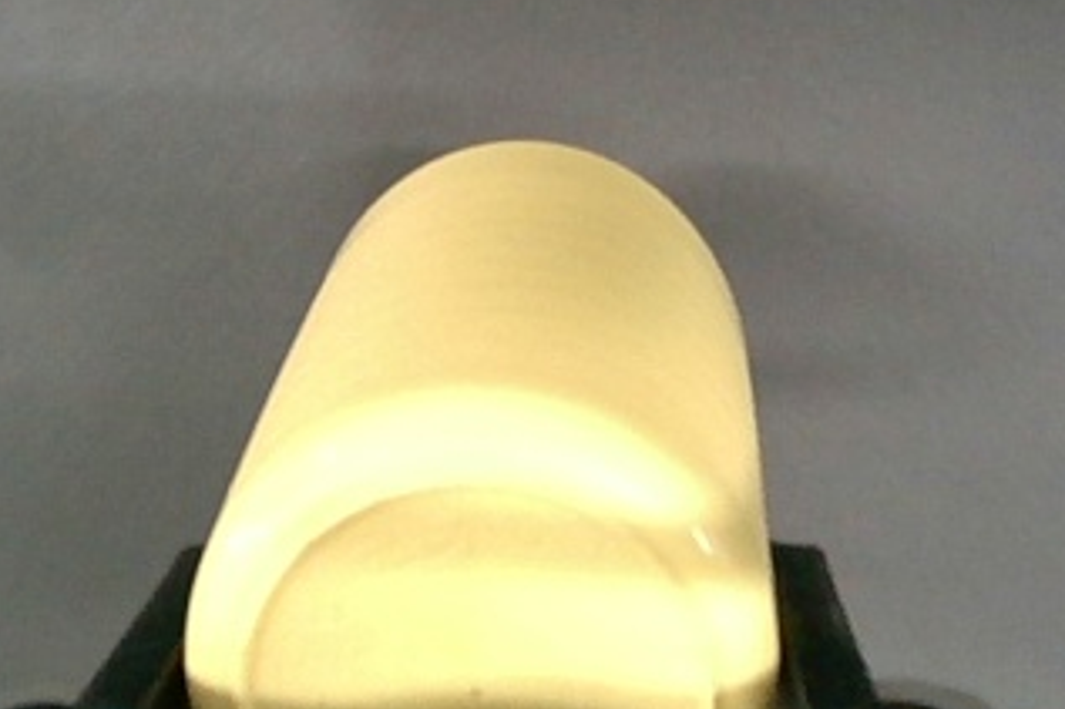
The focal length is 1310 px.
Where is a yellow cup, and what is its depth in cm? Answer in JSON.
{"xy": [478, 623], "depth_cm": 12.5}
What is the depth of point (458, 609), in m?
0.12
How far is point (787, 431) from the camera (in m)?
0.26
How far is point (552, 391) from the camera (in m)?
0.13
